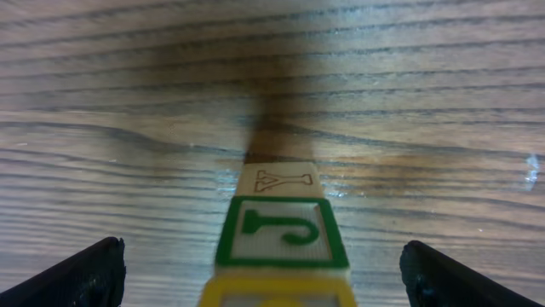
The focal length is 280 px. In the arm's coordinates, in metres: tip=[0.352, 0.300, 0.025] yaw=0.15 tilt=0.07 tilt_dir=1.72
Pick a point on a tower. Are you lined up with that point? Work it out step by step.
Tower: at (285, 232)
Going straight down, the gripper lands at: (270, 209)
Error right in the image ≈ 0.003 m
Error up in the image ≈ 0.023 m, after correcting for the viewing angle (in raw pixels, the point is below the landing spot)
Image right, in the arm's axes = (cos(yaw), sin(yaw)) = (cos(0.15), sin(0.15)) = (0.989, 0.149)
Image up, in the arm's axes = (-sin(yaw), cos(yaw)) = (-0.149, 0.989)
Move = error right × image right + error up × image up = 0.003 × (0.989, 0.149) + 0.023 × (-0.149, 0.989) = (0.000, 0.023) m
New position = tip + move = (0.352, 0.300) + (0.000, 0.023) = (0.352, 0.323) m
Length of the move = √(0.000² + 0.023²) = 0.023 m
Lined up (within 0.02 m)? 0.023 ≥ 0.02, so no
